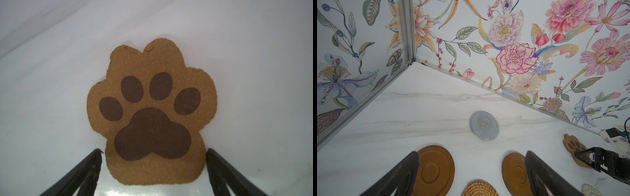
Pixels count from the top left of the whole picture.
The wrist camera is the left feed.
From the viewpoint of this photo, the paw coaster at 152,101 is 0.098 meters away.
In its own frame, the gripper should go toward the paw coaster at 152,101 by 0.001 meters right and 0.037 meters up.
